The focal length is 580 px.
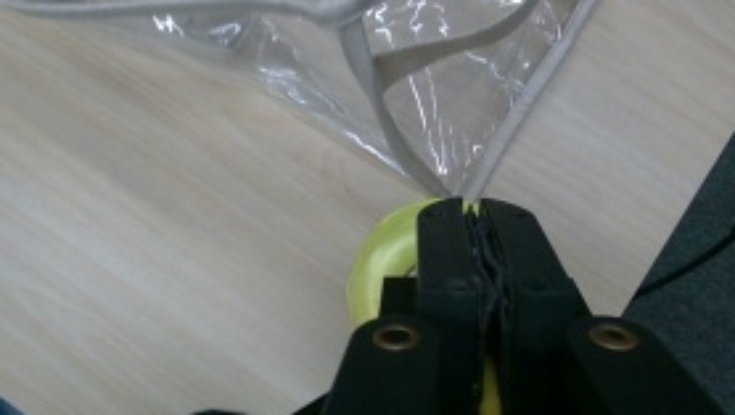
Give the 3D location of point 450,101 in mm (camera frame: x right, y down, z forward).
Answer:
(58, -73, 391)

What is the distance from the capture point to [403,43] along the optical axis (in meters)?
0.40

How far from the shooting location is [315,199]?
395 mm

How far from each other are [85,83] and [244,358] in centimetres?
22.2

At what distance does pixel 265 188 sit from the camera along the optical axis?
39.9cm

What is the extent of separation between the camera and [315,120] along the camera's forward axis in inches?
15.80

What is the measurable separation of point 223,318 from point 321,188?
108mm

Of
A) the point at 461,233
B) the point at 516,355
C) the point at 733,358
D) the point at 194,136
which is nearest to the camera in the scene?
the point at 516,355

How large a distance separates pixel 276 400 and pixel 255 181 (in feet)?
0.48

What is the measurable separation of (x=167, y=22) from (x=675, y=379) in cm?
42.6

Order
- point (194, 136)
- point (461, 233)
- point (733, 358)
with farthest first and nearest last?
point (733, 358) > point (194, 136) > point (461, 233)

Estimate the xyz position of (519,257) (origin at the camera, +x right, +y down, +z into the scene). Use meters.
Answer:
(0.024, 0.008, 0.087)

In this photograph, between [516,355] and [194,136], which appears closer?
[516,355]

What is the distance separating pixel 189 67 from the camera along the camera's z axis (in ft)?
1.36

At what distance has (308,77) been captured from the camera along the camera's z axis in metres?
0.41

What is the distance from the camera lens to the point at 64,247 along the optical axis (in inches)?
16.07

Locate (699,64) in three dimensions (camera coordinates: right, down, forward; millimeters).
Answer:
(231, -100, 380)

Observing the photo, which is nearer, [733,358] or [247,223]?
[247,223]

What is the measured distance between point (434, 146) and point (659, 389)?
1.105ft

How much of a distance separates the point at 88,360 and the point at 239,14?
257 millimetres

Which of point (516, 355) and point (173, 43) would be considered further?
point (173, 43)

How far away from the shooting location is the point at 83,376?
0.40m

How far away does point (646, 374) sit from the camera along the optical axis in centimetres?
6.1
